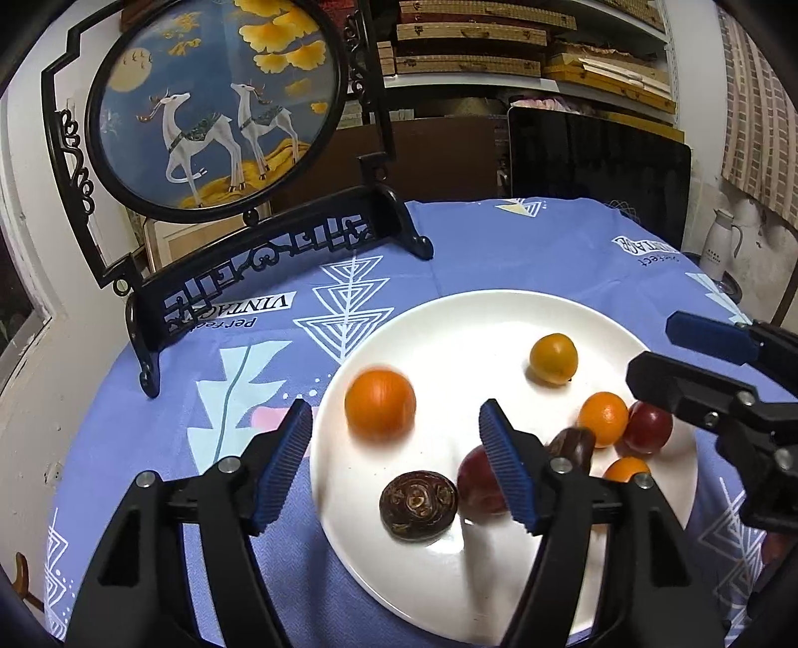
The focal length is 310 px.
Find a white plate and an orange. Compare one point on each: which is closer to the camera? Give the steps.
White plate: at (498, 301), depth ≈ 24.9 cm
Orange: at (380, 406), depth ≈ 16.7 cm
Depths: 16.7 < 24.9
Answer: orange
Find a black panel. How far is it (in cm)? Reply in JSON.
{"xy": [598, 169], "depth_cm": 82.7}
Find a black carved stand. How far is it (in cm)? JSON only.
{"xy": [219, 109], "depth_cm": 21.9}
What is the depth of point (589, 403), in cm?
16.0
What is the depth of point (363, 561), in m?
0.11
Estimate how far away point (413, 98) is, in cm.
87.0
